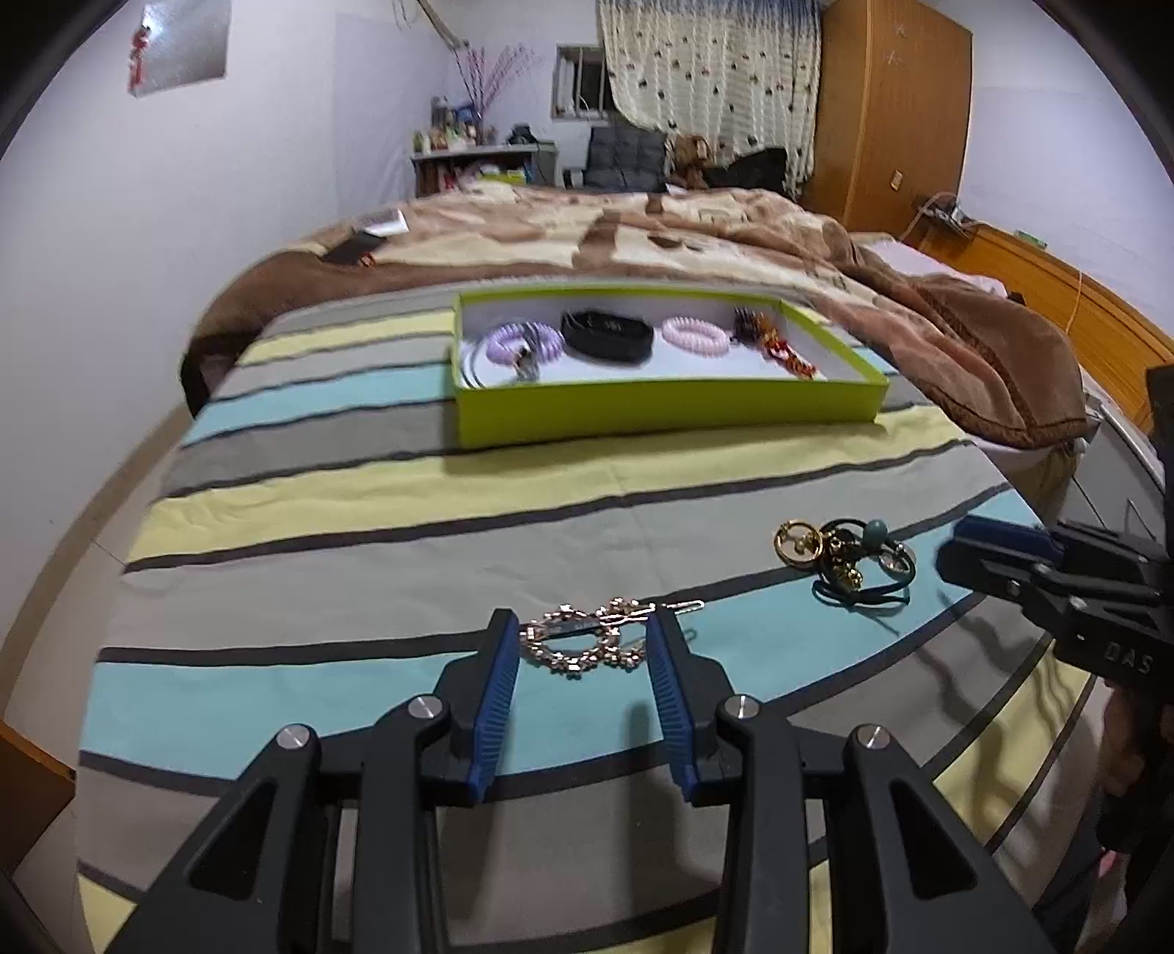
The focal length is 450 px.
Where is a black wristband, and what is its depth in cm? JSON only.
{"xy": [593, 332], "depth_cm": 28.1}
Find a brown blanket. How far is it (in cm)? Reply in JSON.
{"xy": [695, 243], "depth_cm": 85.6}
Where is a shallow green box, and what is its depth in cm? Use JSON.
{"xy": [617, 405], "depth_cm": 21.4}
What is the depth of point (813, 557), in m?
0.175
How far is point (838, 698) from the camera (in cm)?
13.0
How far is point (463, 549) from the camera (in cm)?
17.1
